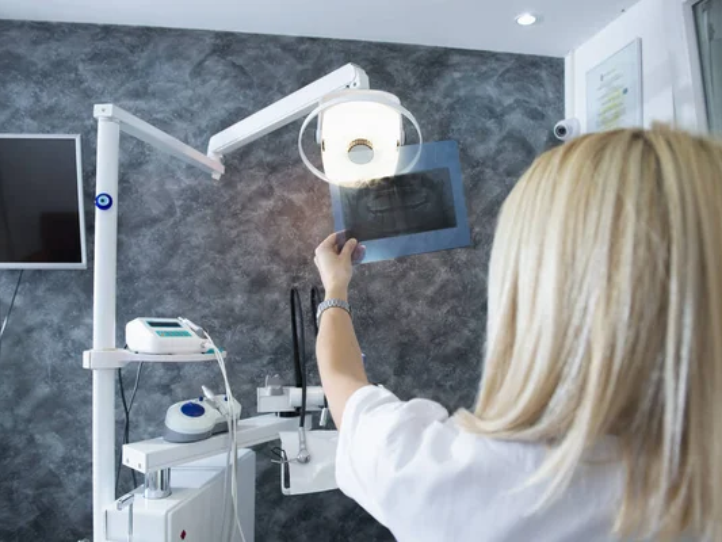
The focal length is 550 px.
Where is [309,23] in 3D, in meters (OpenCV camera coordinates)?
(-0.17, -0.82, 1.82)

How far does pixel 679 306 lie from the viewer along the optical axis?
52 cm

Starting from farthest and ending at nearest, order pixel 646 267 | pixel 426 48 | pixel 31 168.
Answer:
pixel 426 48 → pixel 31 168 → pixel 646 267

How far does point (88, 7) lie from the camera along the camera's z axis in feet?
5.65

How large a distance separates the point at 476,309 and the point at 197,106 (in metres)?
1.19

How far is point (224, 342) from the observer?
5.87ft

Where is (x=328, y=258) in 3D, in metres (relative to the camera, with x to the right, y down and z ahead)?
(-0.07, -0.03, 1.13)

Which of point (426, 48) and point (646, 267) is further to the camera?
point (426, 48)

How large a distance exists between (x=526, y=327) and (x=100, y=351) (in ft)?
3.27

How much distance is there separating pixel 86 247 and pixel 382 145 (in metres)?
1.07

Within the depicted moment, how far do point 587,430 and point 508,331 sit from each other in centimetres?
14

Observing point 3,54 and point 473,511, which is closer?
point 473,511

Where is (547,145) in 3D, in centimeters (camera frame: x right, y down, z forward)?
(69, -47, 203)

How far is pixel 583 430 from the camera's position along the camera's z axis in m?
0.52

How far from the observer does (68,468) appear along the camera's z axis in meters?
1.73

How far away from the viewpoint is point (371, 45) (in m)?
1.94

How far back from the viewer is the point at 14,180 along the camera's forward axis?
65.1 inches

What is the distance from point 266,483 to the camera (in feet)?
5.83

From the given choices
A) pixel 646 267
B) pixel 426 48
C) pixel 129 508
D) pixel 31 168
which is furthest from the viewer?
pixel 426 48

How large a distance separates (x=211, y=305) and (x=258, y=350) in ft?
0.69

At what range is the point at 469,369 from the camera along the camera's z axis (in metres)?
1.91

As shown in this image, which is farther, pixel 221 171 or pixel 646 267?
pixel 221 171

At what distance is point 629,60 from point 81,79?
1.78 metres
